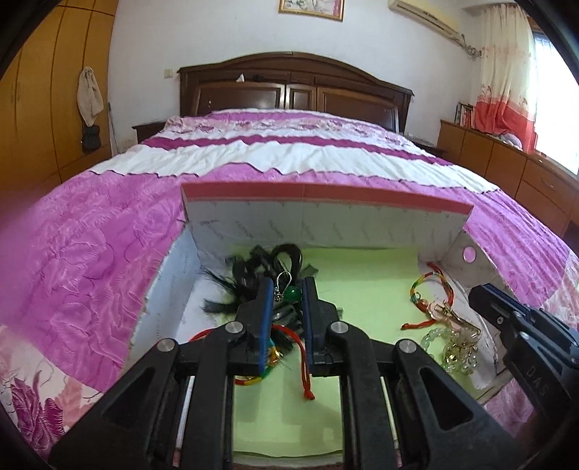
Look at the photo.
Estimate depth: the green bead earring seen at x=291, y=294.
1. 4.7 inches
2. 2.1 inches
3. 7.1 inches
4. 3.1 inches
1
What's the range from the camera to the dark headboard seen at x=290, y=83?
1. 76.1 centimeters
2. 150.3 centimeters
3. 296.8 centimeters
2
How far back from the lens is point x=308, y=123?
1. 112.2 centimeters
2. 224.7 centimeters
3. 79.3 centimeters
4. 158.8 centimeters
1
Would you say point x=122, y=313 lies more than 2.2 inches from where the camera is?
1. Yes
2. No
1
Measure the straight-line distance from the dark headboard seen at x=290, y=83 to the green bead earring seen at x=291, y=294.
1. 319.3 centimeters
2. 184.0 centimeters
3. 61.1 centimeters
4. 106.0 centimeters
2
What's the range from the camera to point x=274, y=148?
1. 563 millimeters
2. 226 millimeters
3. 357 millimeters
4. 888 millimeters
1
